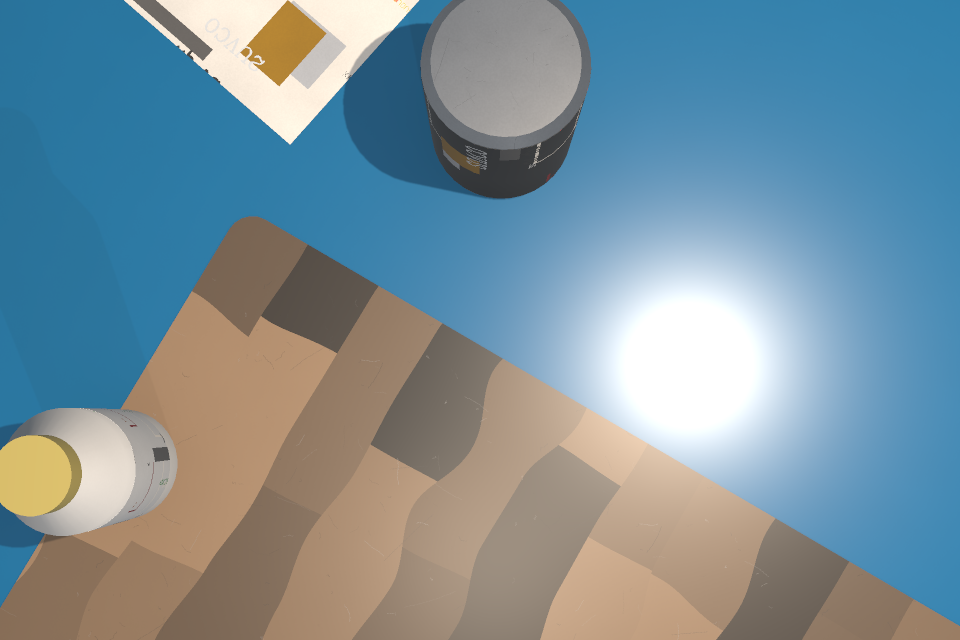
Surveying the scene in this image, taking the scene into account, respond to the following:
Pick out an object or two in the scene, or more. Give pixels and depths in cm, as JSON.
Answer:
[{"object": "bottle", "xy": [86, 469], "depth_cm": 51.2}]

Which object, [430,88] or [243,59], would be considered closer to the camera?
[430,88]

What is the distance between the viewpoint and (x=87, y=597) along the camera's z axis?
61.5 cm

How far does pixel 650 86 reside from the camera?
63.3cm

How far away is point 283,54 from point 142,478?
0.213 m

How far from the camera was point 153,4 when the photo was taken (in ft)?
2.087

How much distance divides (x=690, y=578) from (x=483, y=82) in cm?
25.4

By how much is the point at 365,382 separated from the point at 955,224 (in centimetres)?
28.8

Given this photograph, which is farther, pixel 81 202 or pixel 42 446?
pixel 81 202

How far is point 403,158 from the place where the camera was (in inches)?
24.82

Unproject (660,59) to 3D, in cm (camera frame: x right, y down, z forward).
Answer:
(8.6, -12.4, 63.4)

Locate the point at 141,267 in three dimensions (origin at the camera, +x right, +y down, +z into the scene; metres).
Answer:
(-0.160, -0.025, 0.627)

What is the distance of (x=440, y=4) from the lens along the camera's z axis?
2.087ft

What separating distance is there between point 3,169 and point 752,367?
1.200 ft

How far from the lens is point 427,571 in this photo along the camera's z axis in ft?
2.019

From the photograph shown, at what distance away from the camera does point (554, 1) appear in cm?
51.3

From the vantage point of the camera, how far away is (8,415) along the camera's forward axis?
622 millimetres
